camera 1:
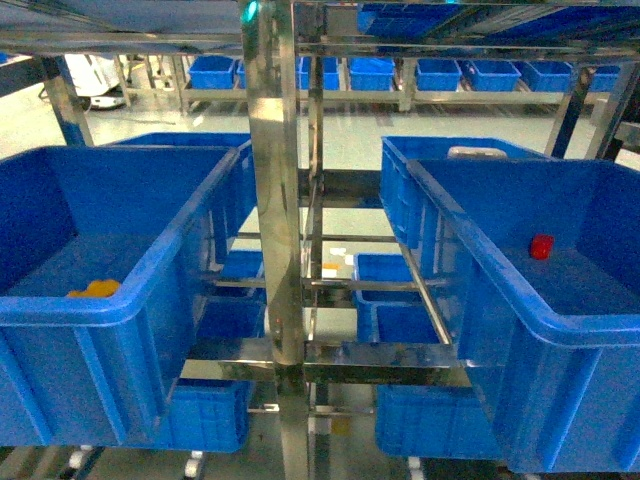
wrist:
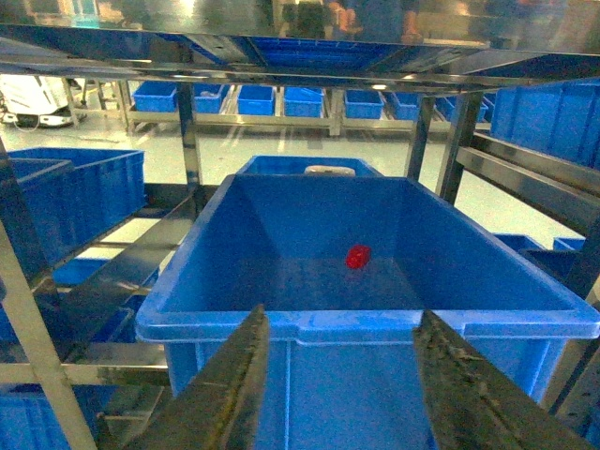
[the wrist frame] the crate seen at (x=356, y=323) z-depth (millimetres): 268
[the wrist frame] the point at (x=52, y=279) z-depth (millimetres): 455
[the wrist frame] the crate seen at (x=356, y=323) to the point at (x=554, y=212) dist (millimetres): 583
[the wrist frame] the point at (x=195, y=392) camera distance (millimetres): 68
